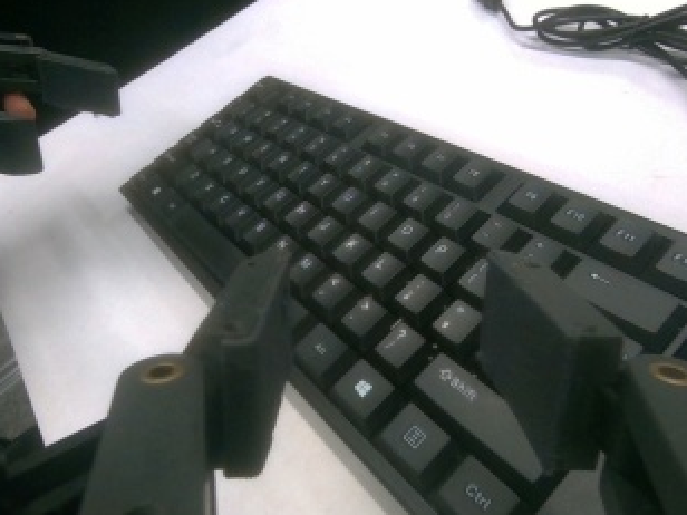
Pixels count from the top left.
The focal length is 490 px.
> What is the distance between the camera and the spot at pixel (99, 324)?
around 0.252m
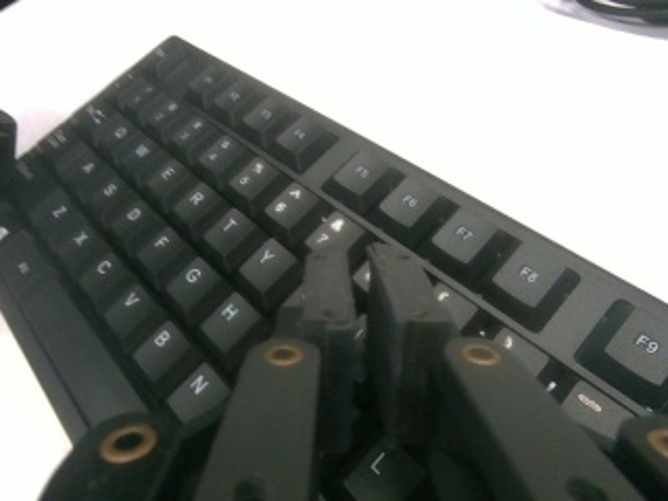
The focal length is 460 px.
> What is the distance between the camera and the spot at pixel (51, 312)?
around 0.143m
